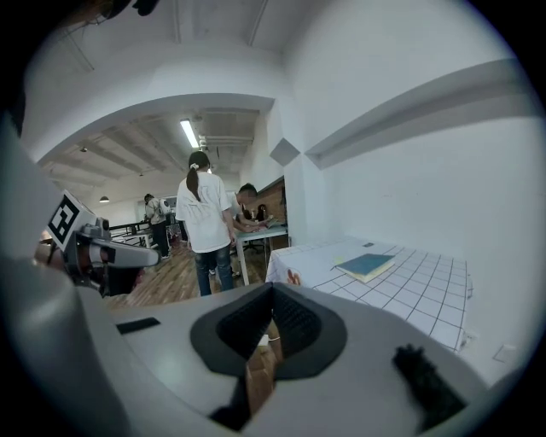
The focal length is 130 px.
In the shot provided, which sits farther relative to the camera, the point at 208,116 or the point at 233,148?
the point at 233,148

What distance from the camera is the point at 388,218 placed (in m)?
0.605

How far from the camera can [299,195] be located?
3.896ft

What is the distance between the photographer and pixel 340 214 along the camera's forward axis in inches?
37.85

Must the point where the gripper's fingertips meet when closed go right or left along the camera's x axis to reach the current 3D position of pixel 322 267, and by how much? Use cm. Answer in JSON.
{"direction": "right", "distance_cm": 20.9}

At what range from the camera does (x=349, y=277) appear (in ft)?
1.284

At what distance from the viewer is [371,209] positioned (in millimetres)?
708

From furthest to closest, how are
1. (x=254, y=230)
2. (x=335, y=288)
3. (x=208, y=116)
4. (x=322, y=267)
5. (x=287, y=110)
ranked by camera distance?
(x=208, y=116)
(x=254, y=230)
(x=287, y=110)
(x=322, y=267)
(x=335, y=288)

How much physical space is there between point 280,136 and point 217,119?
2423 mm

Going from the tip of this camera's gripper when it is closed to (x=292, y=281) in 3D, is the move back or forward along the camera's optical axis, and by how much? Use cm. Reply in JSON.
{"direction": "forward", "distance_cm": 40.7}

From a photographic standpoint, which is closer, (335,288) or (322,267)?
(335,288)

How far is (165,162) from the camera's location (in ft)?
13.223

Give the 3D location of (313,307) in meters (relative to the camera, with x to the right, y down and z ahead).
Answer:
(0.024, 0.054, 0.067)

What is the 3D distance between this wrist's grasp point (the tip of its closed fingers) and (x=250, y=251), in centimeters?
304.6

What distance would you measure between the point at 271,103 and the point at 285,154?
621mm

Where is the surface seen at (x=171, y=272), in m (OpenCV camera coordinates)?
(-1.940, 1.032, 1.968)

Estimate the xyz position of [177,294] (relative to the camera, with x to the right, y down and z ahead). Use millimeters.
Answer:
(-1294, 1021, 1330)

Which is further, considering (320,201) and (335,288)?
(320,201)

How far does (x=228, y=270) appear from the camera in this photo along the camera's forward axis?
4.000ft

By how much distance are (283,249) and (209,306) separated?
2.325 ft

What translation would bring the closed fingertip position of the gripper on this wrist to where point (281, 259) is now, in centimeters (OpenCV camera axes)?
(4.6, 15.0, 52.0)

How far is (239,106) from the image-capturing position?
3.655 feet

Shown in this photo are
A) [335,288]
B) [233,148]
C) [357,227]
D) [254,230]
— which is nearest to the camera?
[335,288]

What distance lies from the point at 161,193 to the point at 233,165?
3203 mm

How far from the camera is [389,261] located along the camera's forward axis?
0.425 meters

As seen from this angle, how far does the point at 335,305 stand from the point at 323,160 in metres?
1.219

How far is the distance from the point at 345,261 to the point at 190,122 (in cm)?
331.2
